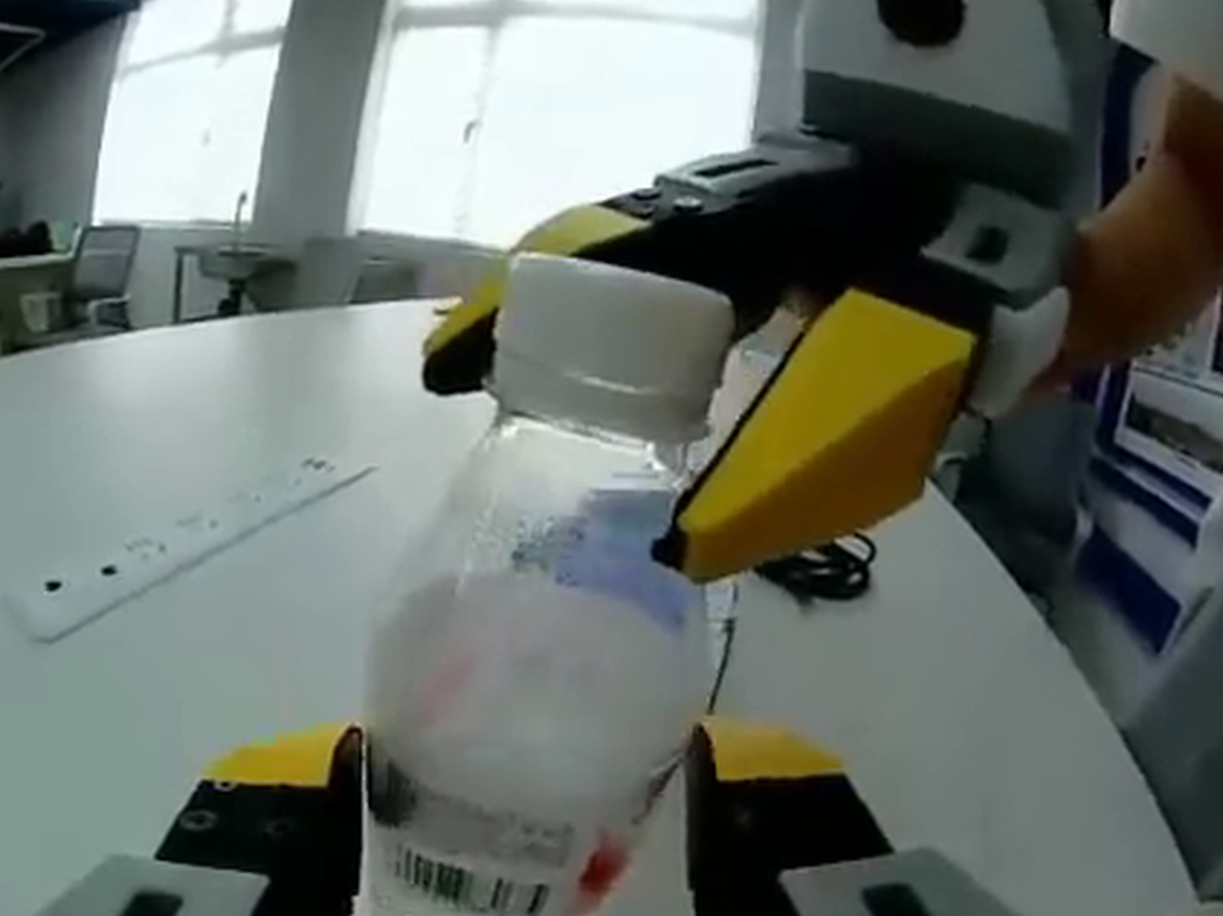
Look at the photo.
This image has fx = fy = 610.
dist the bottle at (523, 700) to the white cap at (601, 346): 2 inches.
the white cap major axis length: 1 inch.
